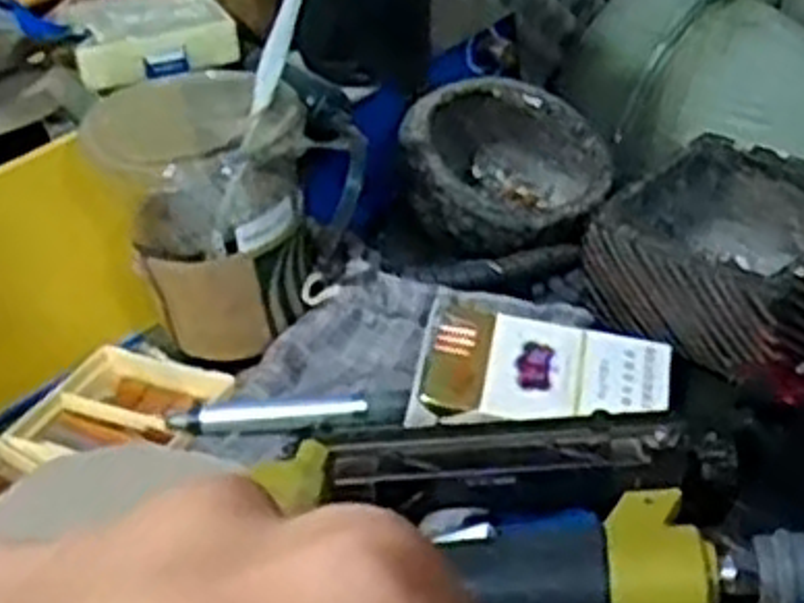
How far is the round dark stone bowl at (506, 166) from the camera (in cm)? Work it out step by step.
Endpoints: (403, 166), (613, 166)
Physical span ≈ 10.8 cm
Span in the image = 613 - 403 = 210 px
Focal length ≈ 1210 px
Distance from the camera = focal length * physical span / span in the image = 1210 * 10.8 / 210 = 62.2 cm
